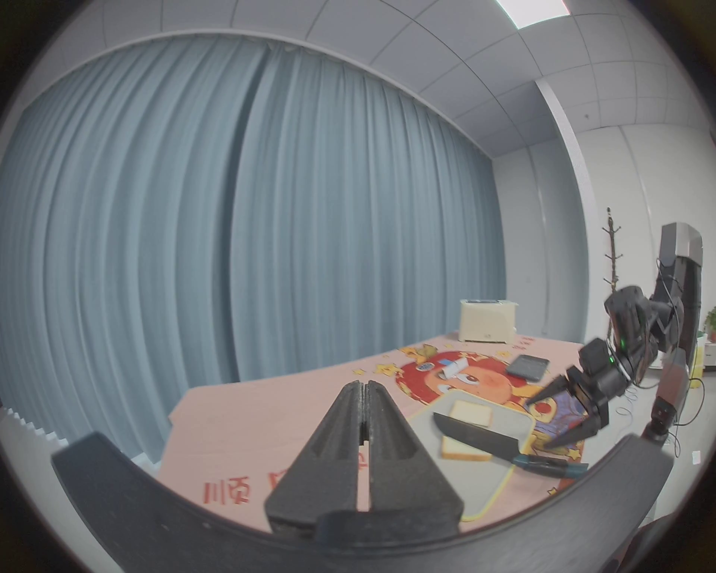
how much farther is point column 481, row 207 compared to point column 307, row 242
(a) 1.029m (b) 0.511m
-> (a)
how much farther is point column 385, row 243 compared to point column 201, row 363
(a) 0.576m (b) 0.348m (c) 0.954m (d) 0.211m
-> (a)
how much farther is point column 400, row 145 compared to point column 337, row 169
(a) 0.140m (b) 0.261m
-> (b)
Work out how far point column 419, row 360 is from the camera's viewpoint.
(a) 1.340m (b) 0.579m (c) 0.381m (d) 0.881m
-> (b)
Please compute the straight-line distance between point column 400, row 145 and point column 201, row 363.
(a) 3.022m (b) 1.279m (c) 0.832m (d) 1.966m
-> (d)
